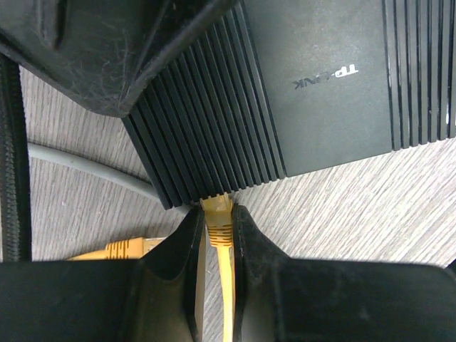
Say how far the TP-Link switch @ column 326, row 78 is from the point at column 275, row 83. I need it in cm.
Around 1.9 centimeters.
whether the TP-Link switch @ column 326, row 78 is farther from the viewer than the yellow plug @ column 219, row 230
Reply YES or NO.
NO.
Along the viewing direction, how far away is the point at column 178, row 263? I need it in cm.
Around 7.5 centimeters.
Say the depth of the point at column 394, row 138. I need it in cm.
Around 12.5 centimeters.
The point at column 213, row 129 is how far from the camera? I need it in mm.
Around 120 millimeters.
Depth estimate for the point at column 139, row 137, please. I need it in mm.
Around 120 millimeters.
